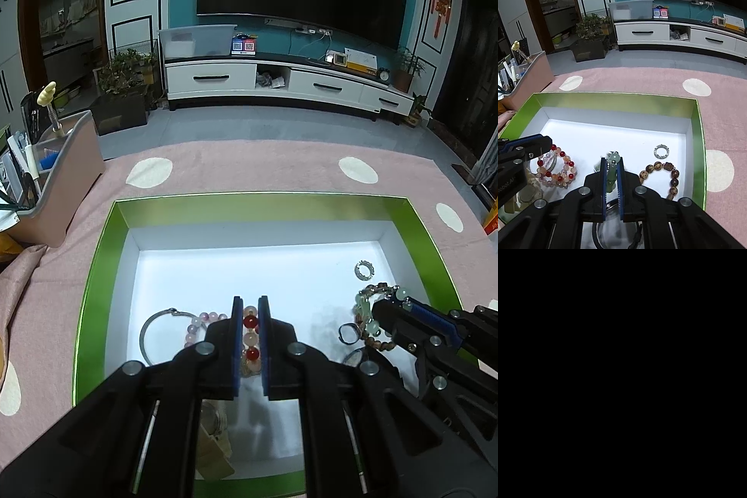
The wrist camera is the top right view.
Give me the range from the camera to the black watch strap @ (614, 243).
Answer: 5.1 inches.
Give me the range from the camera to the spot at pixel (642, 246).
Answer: 4.9 inches.
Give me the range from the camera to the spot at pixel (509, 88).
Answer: 12.1 inches.
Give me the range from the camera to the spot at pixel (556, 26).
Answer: 92.4 inches.
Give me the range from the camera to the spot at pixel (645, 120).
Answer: 8.7 inches.
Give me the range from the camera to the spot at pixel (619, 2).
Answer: 45.2 inches.
